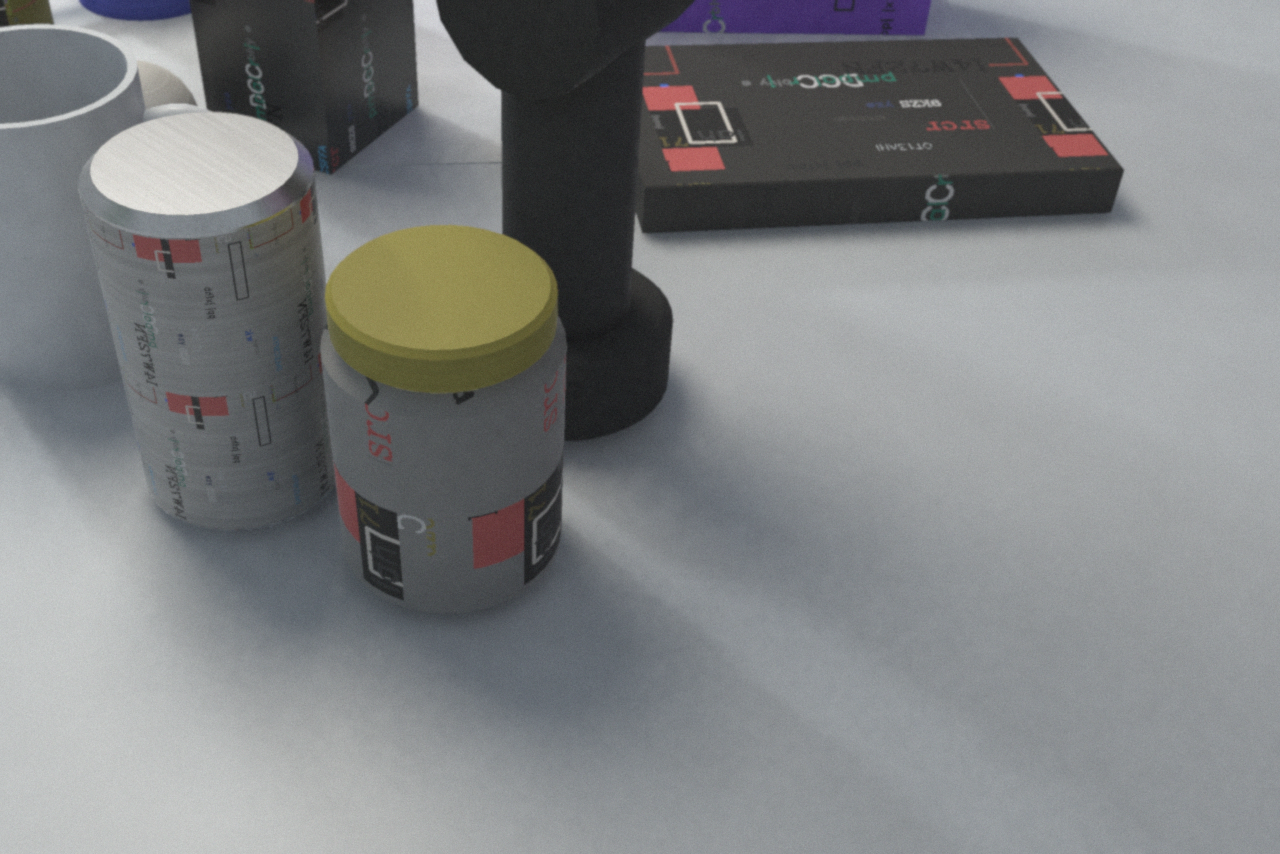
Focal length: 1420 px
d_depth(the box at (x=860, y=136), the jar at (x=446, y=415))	0.26 metres
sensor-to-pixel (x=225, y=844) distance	0.38 metres
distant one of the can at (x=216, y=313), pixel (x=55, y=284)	Pixel (x=55, y=284)
